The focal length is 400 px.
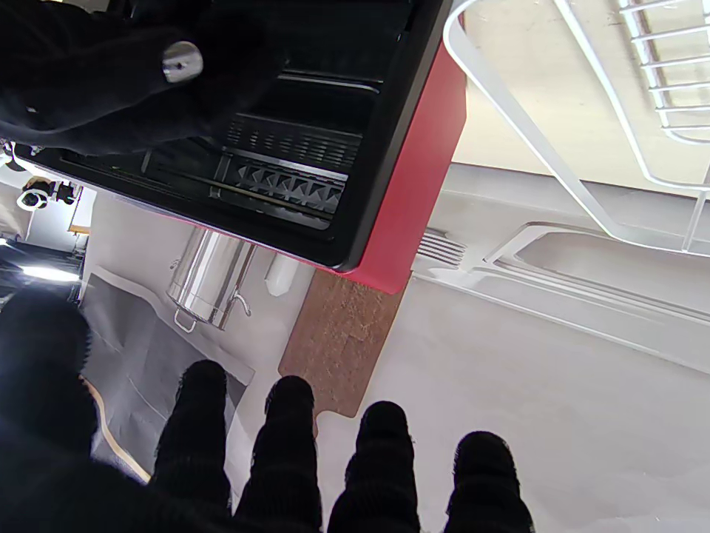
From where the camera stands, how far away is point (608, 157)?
0.43m

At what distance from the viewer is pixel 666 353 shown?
0.46 metres

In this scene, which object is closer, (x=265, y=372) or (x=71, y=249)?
(x=265, y=372)

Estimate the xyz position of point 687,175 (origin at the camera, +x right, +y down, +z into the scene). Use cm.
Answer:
(28.9, -8.0, 40.4)

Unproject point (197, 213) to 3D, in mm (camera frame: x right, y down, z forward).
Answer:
(-99, -33, 241)

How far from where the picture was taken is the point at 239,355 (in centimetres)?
66.7

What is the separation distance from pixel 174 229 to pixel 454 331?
0.62 m

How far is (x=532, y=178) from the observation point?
521mm

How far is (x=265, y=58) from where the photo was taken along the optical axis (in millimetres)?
211

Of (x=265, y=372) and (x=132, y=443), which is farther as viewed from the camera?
(x=132, y=443)

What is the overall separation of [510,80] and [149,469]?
0.83 m

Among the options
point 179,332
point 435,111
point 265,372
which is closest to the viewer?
point 435,111

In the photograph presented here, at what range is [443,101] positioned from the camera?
11.35 inches

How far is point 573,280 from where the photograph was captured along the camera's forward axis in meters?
0.49

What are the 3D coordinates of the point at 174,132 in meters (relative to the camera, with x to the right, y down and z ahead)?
(-0.099, -0.073, 0.210)

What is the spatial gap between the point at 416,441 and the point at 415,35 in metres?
0.47

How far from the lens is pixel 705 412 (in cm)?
44.3

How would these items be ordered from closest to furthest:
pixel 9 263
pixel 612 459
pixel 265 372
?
pixel 612 459, pixel 265 372, pixel 9 263

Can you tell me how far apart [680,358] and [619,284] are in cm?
8.9

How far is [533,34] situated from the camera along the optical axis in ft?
0.97

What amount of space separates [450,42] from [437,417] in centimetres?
46.5

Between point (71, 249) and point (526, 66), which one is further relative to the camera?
point (71, 249)

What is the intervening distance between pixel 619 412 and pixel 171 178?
0.52 m
